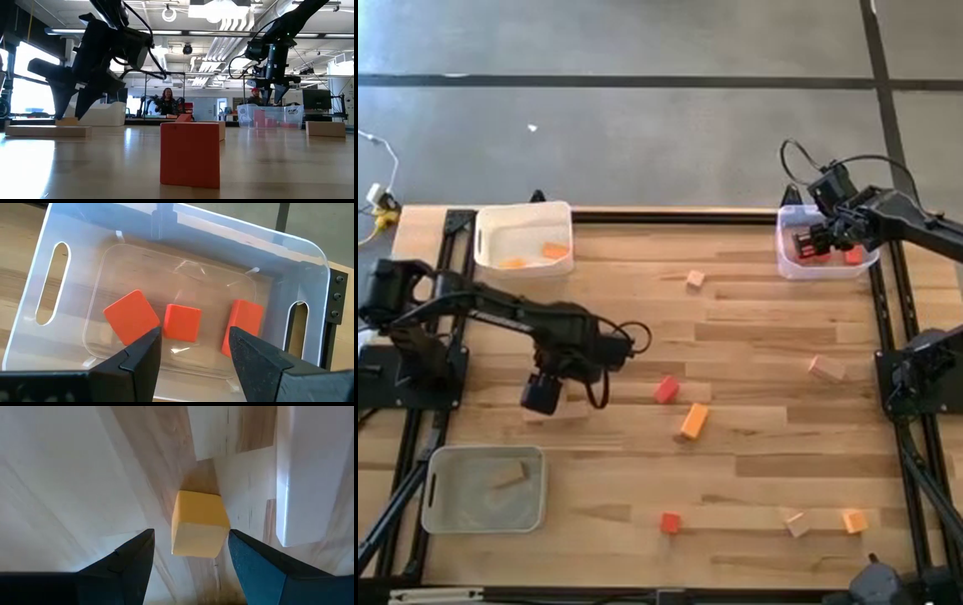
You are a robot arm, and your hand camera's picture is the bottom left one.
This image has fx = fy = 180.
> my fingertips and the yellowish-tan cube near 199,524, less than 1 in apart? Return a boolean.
true
